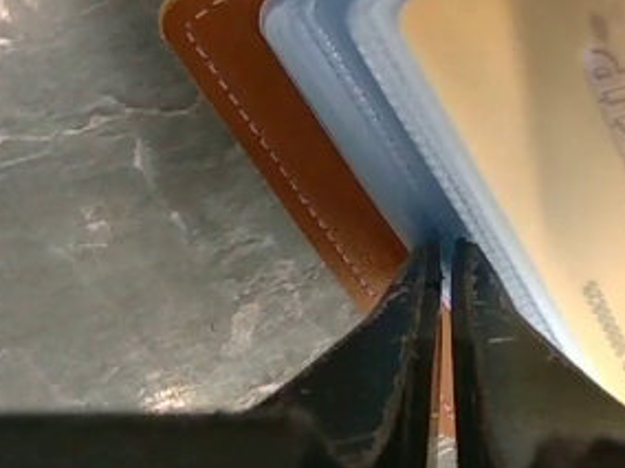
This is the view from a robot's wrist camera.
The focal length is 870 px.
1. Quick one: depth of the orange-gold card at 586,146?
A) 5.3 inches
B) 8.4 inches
A
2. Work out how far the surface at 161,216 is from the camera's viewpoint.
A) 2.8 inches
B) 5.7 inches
B
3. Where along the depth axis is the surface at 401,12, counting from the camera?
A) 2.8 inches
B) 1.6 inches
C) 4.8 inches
C
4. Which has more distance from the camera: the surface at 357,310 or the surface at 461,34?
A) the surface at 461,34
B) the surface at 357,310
B
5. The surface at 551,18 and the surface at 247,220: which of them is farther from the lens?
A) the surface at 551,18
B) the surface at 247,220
B
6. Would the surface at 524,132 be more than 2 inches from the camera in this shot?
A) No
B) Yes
B
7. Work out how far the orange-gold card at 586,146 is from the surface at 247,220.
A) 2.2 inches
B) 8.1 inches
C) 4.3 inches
A
